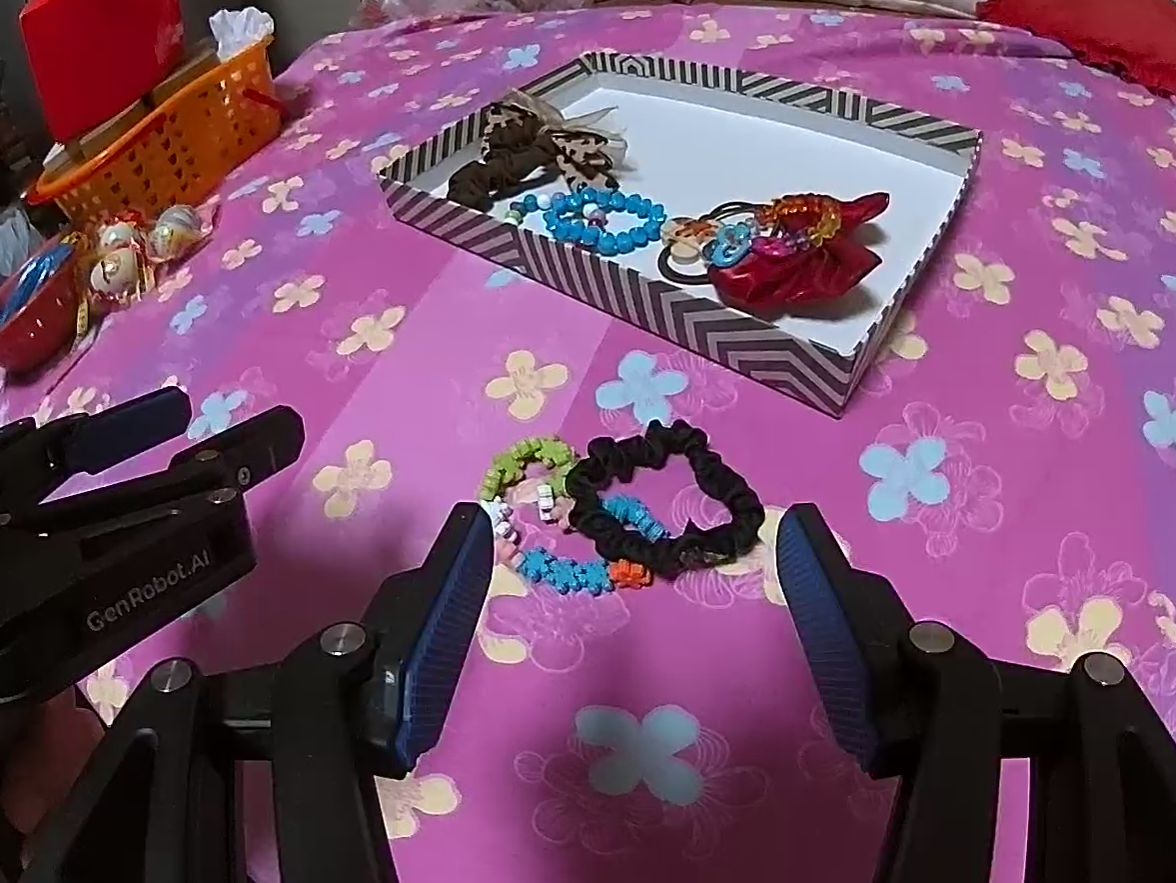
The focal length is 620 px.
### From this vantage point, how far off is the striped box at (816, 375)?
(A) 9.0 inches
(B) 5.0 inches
(A) 9.0 inches

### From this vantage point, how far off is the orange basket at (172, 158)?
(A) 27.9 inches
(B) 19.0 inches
(B) 19.0 inches

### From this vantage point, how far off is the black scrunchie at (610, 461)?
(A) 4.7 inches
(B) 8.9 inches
(B) 8.9 inches

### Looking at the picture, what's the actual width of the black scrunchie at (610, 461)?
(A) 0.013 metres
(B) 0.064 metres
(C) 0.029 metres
(B) 0.064 metres

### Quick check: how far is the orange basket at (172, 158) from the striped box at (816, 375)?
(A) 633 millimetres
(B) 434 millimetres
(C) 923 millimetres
(A) 633 millimetres

